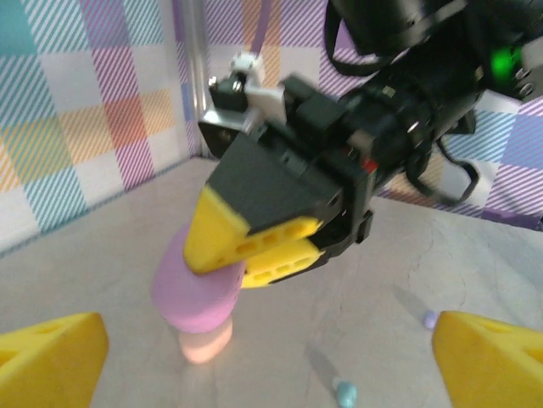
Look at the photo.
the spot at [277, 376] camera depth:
316 mm
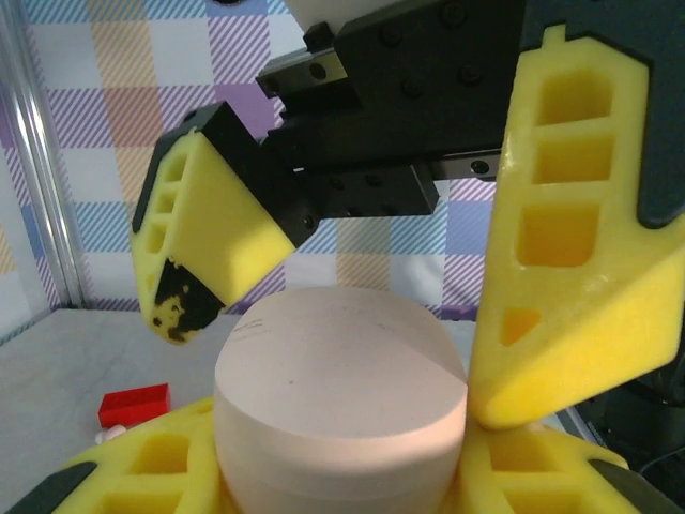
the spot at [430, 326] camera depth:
80 mm
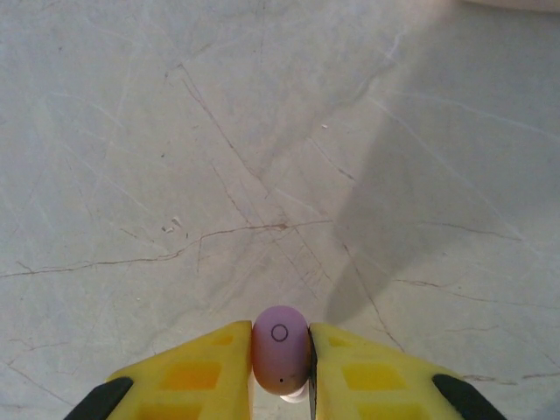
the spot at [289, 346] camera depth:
82 mm
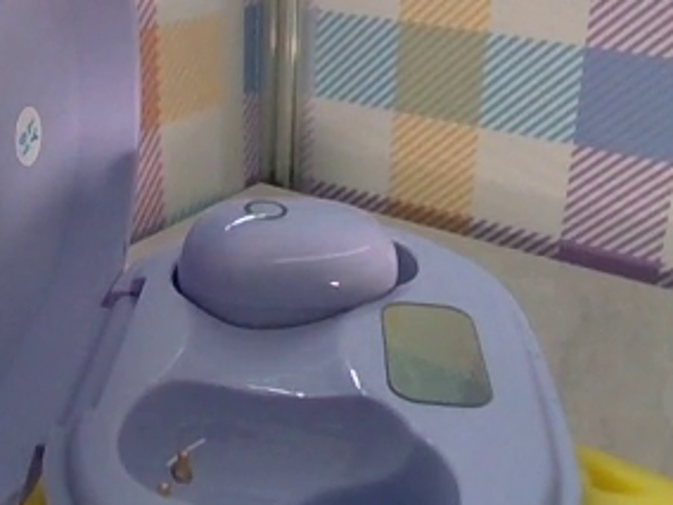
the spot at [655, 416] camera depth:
575 mm
